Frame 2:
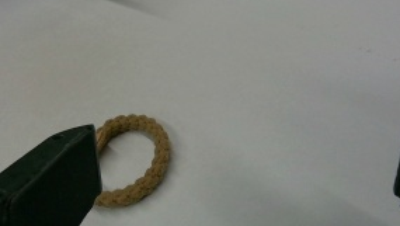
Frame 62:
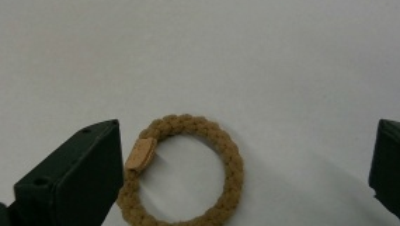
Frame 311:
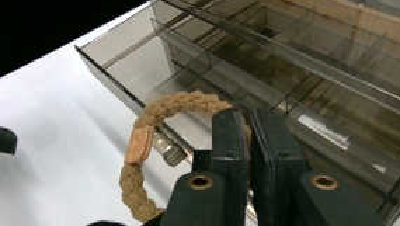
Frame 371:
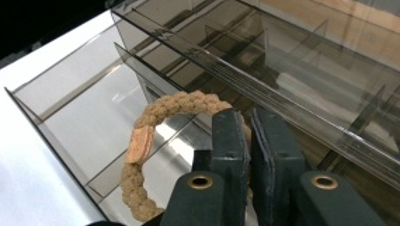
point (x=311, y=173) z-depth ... 7.2 centimetres
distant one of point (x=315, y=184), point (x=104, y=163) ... point (x=104, y=163)
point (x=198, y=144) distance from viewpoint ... 24.9 centimetres
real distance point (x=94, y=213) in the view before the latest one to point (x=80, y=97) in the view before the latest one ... 14.6 centimetres
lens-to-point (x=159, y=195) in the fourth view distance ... 22.7 centimetres
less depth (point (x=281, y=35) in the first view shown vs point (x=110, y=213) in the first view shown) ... point (x=110, y=213) in the first view shown
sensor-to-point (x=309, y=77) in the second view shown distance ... 14.6 centimetres
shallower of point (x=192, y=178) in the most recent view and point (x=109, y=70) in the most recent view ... point (x=192, y=178) in the most recent view
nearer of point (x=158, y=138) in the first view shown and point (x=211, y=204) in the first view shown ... point (x=211, y=204) in the first view shown
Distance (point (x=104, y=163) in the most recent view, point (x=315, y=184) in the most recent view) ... 21.1 centimetres
